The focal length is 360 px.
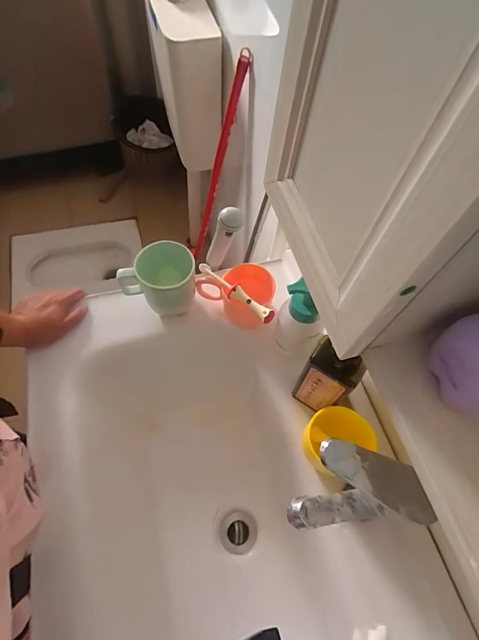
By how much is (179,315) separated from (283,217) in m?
0.270

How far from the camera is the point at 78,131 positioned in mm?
1610

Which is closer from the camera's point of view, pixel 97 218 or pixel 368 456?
pixel 368 456

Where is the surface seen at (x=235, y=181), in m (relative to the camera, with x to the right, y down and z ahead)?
(-0.013, -0.468, 1.227)

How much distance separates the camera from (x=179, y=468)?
0.603 meters

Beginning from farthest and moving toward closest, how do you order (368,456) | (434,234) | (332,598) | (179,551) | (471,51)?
(179,551)
(332,598)
(368,456)
(434,234)
(471,51)

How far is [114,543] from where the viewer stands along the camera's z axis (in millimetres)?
559

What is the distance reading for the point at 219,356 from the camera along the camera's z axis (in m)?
0.604

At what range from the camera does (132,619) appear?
512 mm

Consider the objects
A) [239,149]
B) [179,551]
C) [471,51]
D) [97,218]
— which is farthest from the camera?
[97,218]

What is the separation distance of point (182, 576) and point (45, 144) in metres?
1.724

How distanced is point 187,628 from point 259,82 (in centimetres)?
116.2

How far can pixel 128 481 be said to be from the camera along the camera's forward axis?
23.22 inches

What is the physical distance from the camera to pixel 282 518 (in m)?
0.576

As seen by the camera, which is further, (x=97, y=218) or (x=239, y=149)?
(x=97, y=218)

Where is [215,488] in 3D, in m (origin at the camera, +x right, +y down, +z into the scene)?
(-0.040, 0.285, 0.600)

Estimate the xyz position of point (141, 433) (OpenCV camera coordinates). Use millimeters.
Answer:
(-166, 192, 602)

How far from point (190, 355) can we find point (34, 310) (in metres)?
0.243

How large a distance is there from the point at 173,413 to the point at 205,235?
27.39 inches

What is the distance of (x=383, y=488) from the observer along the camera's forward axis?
1.021 feet

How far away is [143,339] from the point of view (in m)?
0.584

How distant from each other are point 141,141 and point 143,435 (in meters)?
1.654
